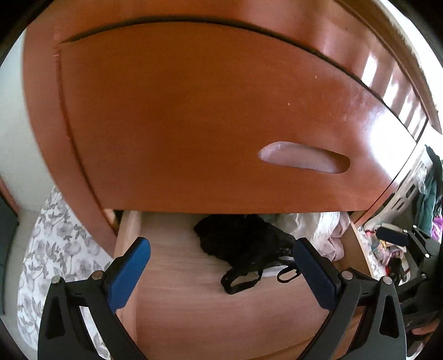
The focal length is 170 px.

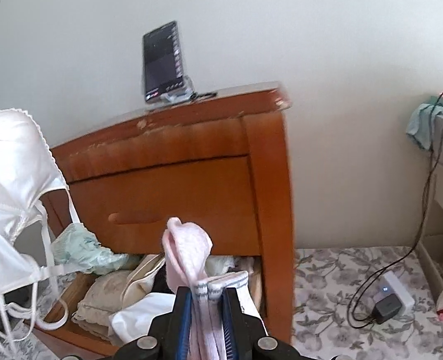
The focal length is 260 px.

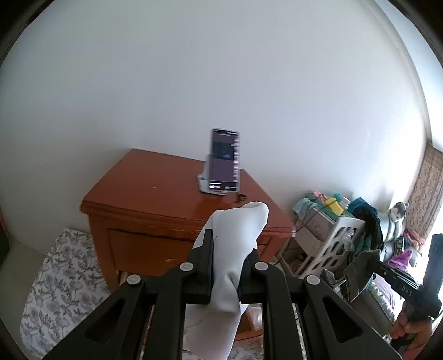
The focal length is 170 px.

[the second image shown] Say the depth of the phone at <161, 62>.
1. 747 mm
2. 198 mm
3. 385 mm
3
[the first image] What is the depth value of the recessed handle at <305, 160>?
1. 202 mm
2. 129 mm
2
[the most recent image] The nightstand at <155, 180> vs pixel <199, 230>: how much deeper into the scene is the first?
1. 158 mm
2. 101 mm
2
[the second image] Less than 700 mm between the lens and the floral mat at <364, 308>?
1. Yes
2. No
1
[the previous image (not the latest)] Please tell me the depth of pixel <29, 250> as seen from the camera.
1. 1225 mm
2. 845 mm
1
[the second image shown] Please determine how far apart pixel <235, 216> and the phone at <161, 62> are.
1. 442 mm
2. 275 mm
2
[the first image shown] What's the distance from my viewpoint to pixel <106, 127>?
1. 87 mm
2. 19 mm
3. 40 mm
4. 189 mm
1
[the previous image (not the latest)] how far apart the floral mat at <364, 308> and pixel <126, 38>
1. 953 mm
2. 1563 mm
1
